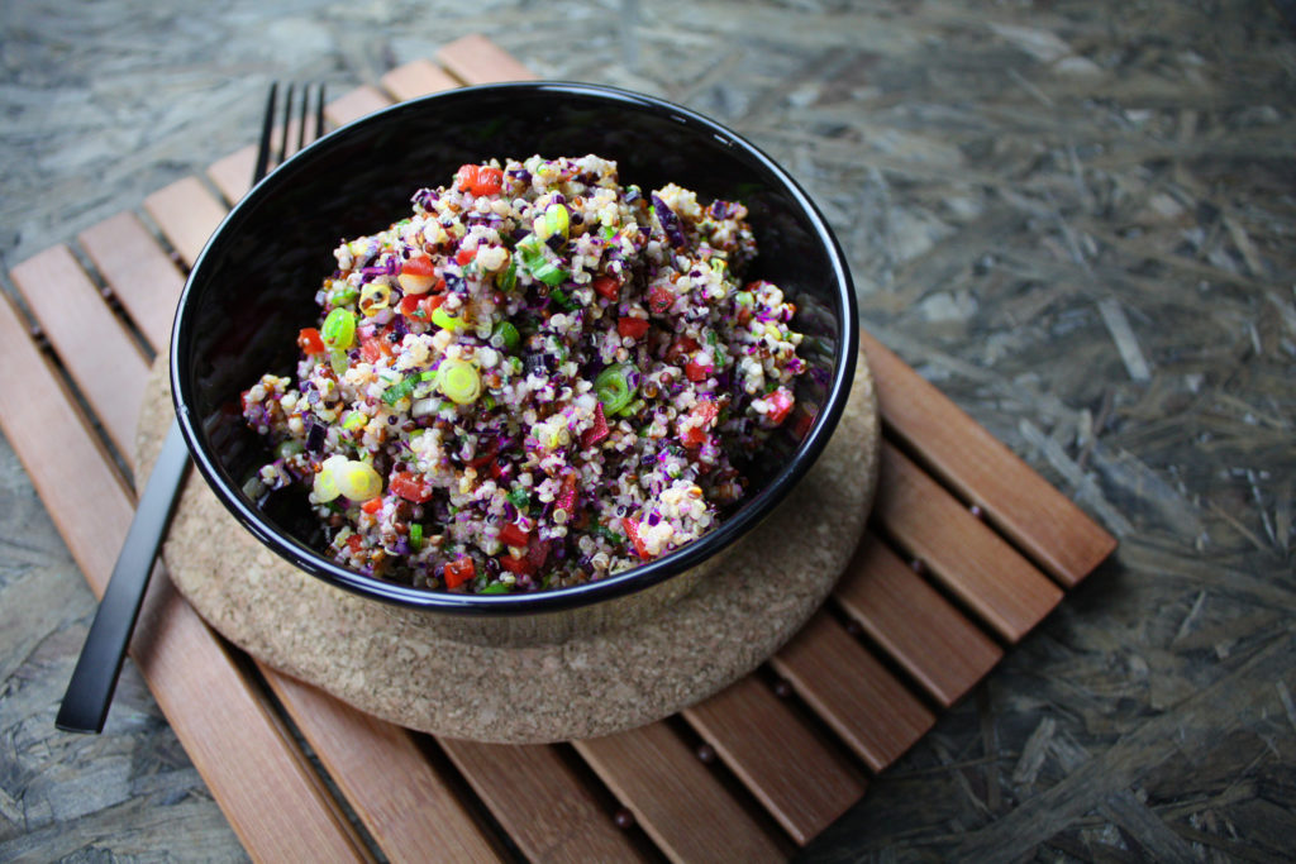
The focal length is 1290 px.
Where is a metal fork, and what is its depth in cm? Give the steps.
Position in the image: (163, 487)
Opposite edges: (75, 731), (304, 89)
Apparent size = sqrt((304 - 75)^2 + (731 - 89)^2) = 682 px
Physical size ≈ 18.6 cm
Distance = focal length * physical size / apparent size = 1290 * 18.6 / 682 = 35.2 cm
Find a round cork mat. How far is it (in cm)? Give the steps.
Position in the image: (541, 671)
Opposite edges: (214, 625), (830, 588)
Apparent size = sqrt((830 - 214)^2 + (625 - 588)^2) = 617 px
Physical size ≈ 16.5 cm
Distance = focal length * physical size / apparent size = 1290 * 16.5 / 617 = 34.5 cm
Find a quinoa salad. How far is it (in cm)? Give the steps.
Position in the image: (530, 381)
Opposite edges: (247, 482), (791, 304)
Apparent size = sqrt((791 - 247)^2 + (482 - 304)^2) = 572 px
Physical size ≈ 13.7 cm
Distance = focal length * physical size / apparent size = 1290 * 13.7 / 572 = 30.9 cm
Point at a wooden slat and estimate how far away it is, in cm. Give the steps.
Position in the image: (985, 471)
Opposite edges: (861, 340), (1091, 569)
Apparent size = sqrt((1091 - 861)^2 + (569 - 340)^2) = 325 px
Physical size ≈ 9.7 cm
Distance = focal length * physical size / apparent size = 1290 * 9.7 / 325 = 38.5 cm
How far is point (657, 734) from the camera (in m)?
0.346
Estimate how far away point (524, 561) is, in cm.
30.8
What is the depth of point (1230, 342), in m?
0.449
